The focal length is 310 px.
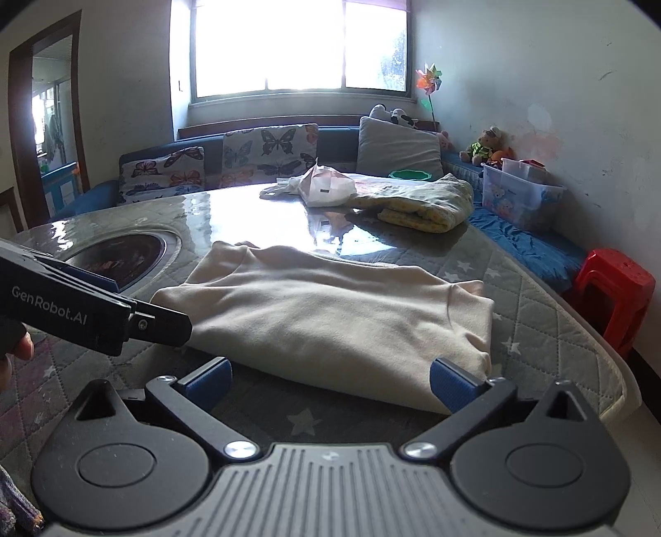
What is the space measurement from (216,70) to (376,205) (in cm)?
273.1

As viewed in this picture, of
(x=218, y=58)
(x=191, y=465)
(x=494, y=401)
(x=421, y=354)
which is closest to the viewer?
(x=191, y=465)

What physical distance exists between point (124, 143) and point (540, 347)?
245.0 centimetres

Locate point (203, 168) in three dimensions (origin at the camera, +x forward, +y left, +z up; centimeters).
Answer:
(174.2, 81.0, 75.1)

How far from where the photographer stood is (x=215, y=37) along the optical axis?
197.9cm

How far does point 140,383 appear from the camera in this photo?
20.0 cm

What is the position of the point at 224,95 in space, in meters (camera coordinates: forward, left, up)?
(2.267, 0.955, 1.722)

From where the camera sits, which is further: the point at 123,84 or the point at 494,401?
the point at 123,84

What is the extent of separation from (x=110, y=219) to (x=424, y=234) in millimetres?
641

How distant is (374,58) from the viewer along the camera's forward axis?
2.358 m

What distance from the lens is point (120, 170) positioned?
1632mm

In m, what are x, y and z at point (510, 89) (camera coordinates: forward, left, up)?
(1.346, -1.106, 1.202)

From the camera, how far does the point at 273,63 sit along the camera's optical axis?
224.6 cm

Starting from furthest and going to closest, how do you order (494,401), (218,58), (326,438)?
(218,58), (326,438), (494,401)

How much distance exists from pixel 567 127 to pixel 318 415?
1729 millimetres

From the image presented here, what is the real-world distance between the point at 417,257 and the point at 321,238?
0.437 feet

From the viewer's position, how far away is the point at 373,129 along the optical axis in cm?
186.6

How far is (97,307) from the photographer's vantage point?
0.084 metres

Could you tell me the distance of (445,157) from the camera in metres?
1.935

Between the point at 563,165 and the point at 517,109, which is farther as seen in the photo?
the point at 517,109

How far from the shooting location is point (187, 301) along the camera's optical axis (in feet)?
0.788

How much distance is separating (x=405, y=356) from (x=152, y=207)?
0.632m

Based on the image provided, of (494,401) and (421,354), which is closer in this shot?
(494,401)
